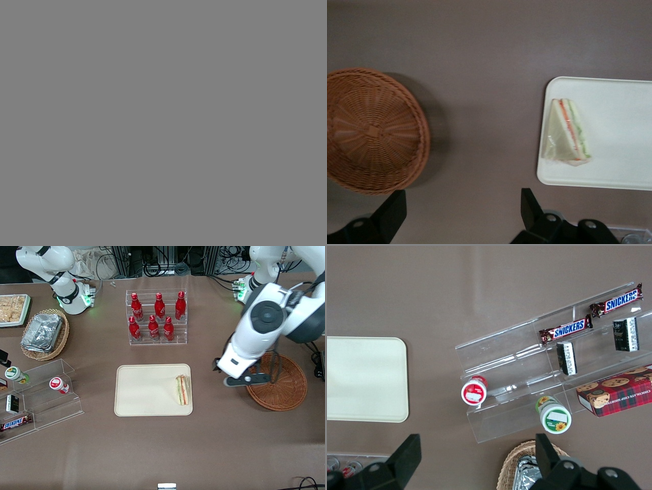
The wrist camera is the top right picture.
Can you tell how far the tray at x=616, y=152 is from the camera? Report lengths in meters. 0.479 m
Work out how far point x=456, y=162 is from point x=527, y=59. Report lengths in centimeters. 30.0 cm
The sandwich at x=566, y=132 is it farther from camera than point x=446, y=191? no
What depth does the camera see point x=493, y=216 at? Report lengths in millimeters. 533 mm
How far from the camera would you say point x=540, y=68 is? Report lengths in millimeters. 443 mm
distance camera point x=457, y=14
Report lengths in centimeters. 42.5 cm
